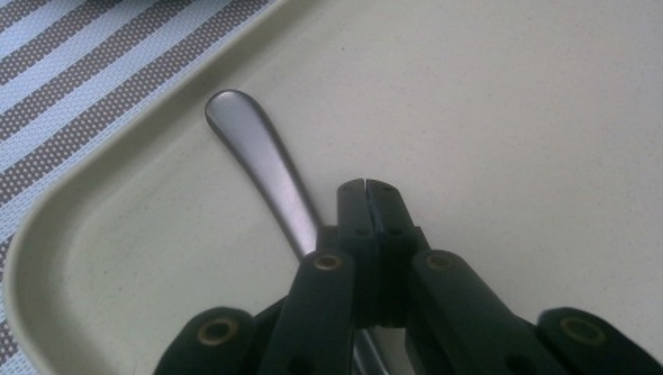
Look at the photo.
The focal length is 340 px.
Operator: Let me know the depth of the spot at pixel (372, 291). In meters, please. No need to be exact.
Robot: about 0.08 meters
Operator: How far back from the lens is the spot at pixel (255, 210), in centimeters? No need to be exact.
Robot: about 12 centimeters
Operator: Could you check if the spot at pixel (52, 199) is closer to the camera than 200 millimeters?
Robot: yes
